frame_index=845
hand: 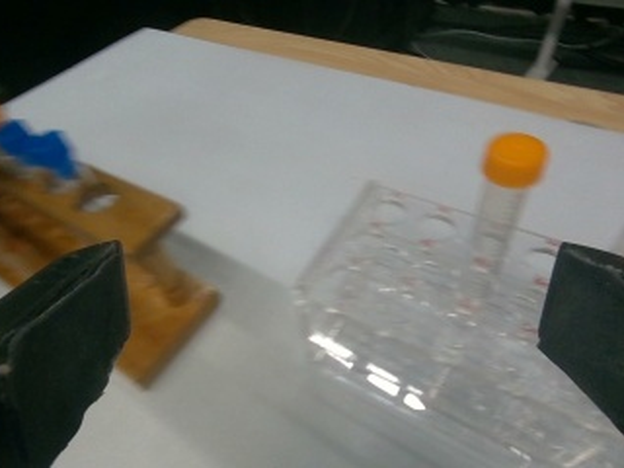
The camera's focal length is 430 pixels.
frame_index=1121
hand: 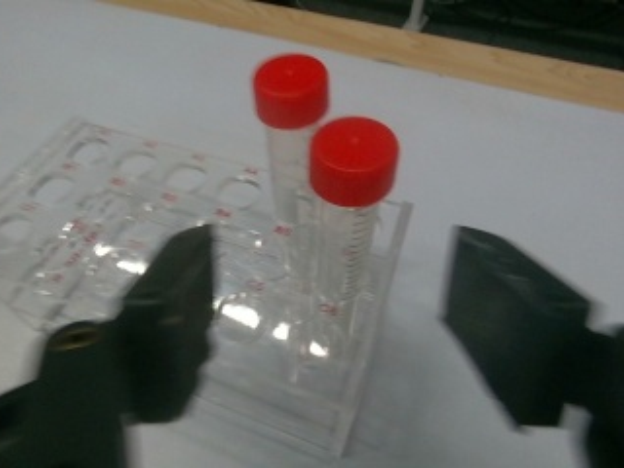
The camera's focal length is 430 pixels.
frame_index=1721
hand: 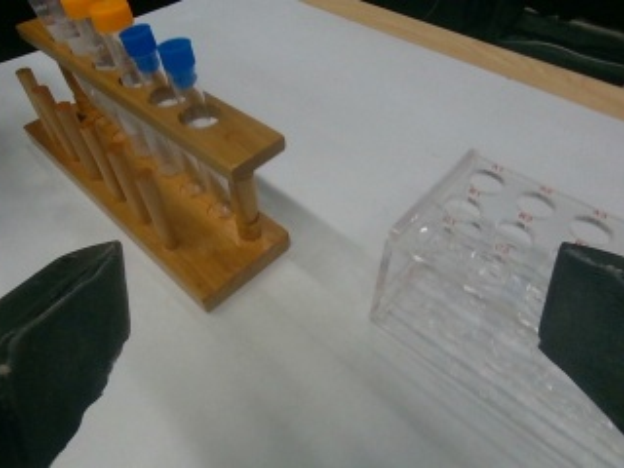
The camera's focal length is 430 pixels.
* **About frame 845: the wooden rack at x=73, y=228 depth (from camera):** 21 cm
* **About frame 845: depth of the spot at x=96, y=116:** 43 cm
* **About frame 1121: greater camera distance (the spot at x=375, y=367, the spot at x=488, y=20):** the spot at x=488, y=20
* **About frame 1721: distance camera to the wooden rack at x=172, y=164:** 28 cm
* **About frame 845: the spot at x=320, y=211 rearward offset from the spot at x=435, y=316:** 14 cm
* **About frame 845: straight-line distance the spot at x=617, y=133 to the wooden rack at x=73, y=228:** 40 cm
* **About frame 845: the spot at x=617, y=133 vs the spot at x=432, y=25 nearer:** the spot at x=617, y=133
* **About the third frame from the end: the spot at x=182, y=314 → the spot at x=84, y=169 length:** 10 cm
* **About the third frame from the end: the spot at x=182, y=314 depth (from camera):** 24 cm
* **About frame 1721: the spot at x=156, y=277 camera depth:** 25 cm
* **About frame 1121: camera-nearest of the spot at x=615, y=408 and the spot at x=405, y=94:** the spot at x=615, y=408
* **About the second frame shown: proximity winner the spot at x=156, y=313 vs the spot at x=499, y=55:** the spot at x=156, y=313
